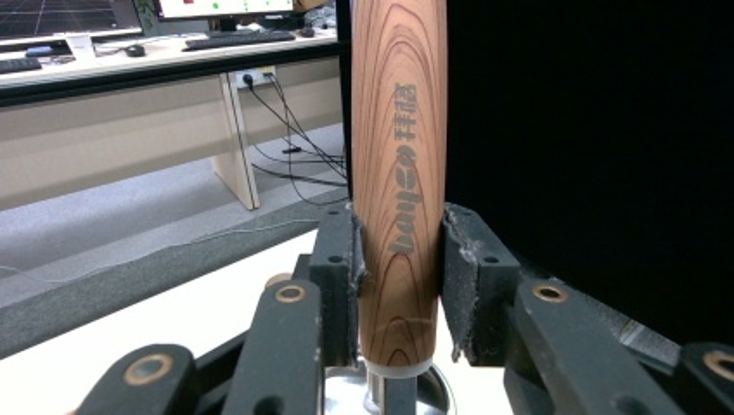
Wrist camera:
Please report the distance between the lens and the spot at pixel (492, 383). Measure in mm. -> It's 412 millimeters away.
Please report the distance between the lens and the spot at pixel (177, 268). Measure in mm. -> It's 1502 millimeters away.
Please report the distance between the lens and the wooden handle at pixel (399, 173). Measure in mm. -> It's 96 millimeters away.
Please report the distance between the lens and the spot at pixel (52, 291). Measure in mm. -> It's 1398 millimeters away.
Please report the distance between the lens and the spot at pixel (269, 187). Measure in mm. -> It's 2032 millimeters away.
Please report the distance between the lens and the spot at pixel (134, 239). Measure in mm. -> It's 1661 millimeters away.
